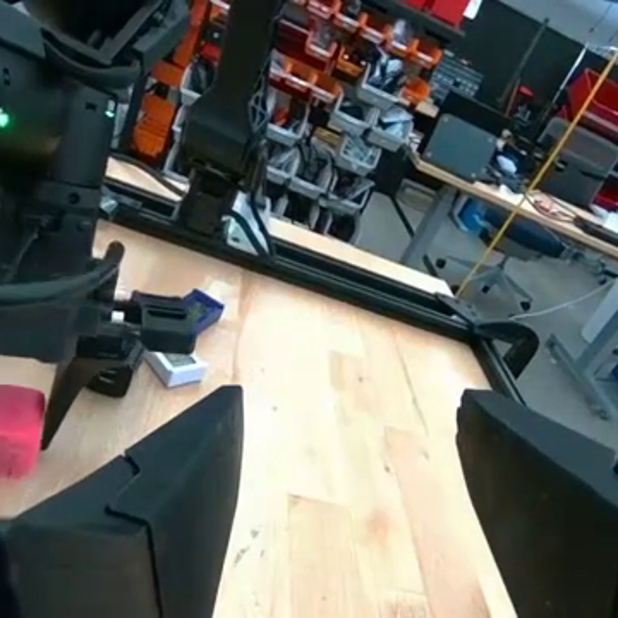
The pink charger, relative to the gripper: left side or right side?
left
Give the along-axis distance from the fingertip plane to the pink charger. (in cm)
15.5 cm
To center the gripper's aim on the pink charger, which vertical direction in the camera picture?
down
